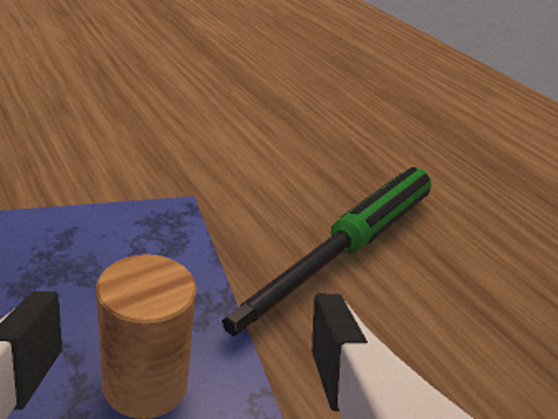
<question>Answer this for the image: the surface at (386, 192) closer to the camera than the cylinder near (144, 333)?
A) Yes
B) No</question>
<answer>B) No</answer>
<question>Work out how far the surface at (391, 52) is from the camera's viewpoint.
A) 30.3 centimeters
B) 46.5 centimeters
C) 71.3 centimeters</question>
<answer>B) 46.5 centimeters</answer>
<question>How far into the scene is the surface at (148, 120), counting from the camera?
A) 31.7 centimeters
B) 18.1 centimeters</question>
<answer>A) 31.7 centimeters</answer>
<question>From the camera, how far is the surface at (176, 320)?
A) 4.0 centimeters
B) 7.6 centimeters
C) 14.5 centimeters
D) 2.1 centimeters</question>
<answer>C) 14.5 centimeters</answer>
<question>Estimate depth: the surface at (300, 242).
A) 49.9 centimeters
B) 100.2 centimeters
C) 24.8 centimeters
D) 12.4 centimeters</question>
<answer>C) 24.8 centimeters</answer>
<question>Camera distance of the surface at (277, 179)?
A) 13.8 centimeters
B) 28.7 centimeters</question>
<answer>B) 28.7 centimeters</answer>
